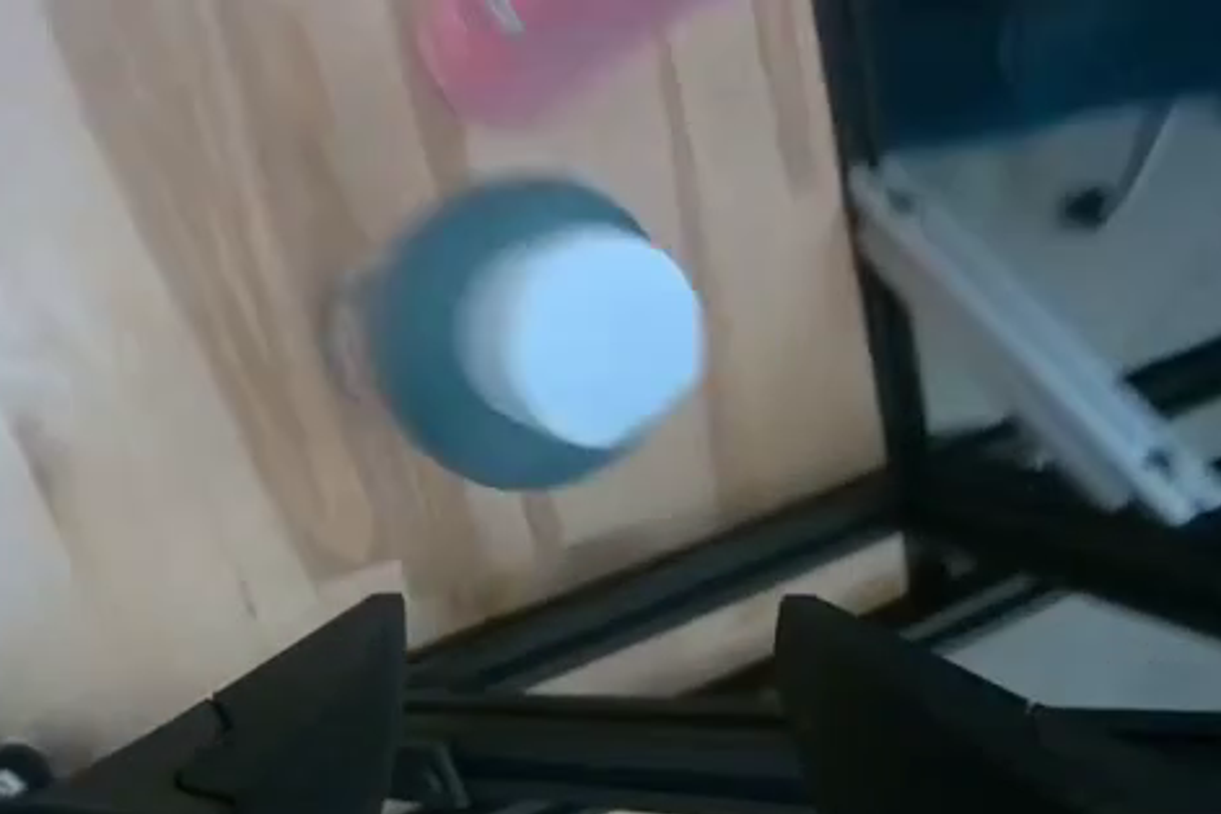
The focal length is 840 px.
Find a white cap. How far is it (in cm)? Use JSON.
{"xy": [581, 340], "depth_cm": 10.7}
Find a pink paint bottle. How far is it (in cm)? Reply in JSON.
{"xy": [511, 50], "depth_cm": 24.9}
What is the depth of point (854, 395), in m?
0.32
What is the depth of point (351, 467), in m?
0.26
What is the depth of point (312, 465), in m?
0.26
